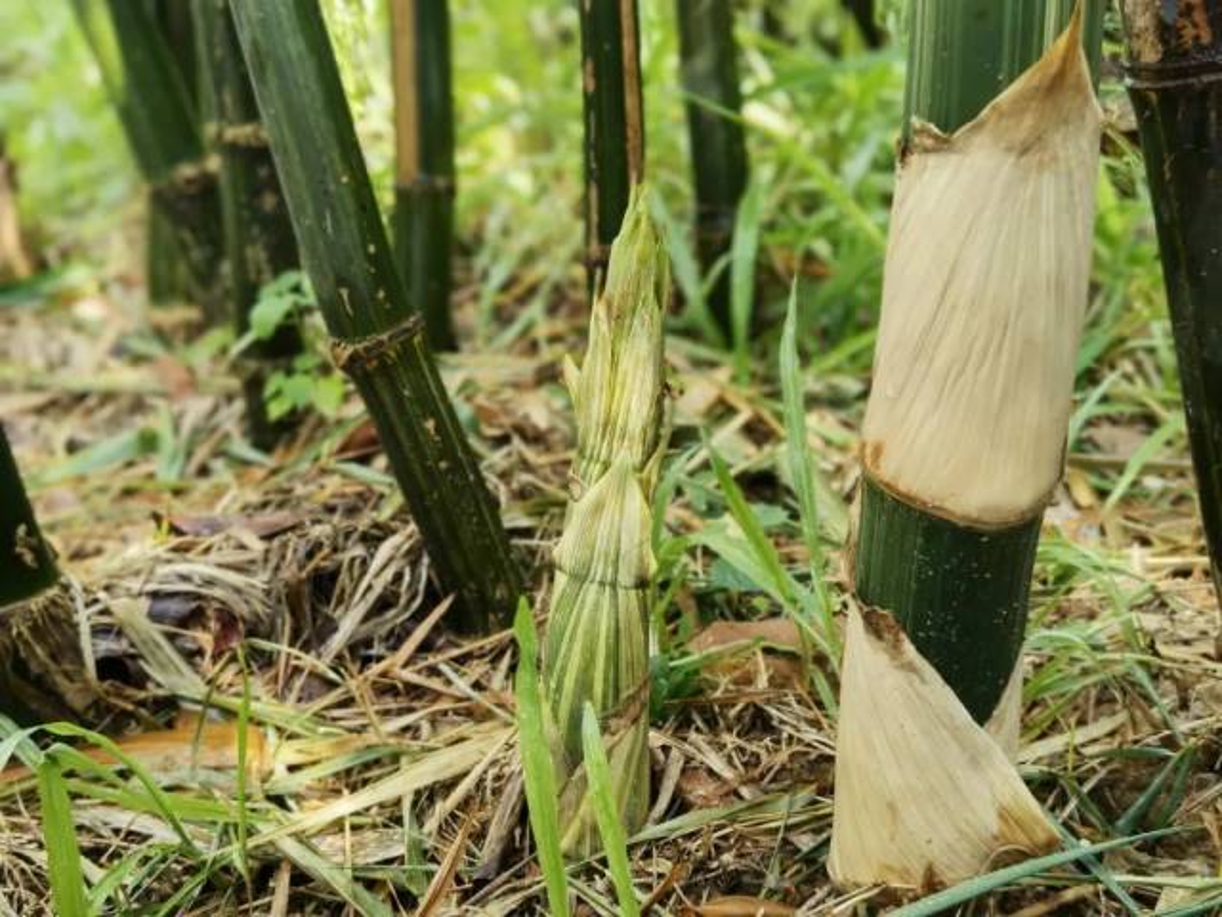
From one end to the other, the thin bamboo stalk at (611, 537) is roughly 29.9 cm.
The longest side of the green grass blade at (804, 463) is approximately 19.5 cm.
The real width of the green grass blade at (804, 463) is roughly 1.2 cm.
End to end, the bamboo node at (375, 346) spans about 4.9 cm.
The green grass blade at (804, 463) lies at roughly 102.0 cm from the camera.
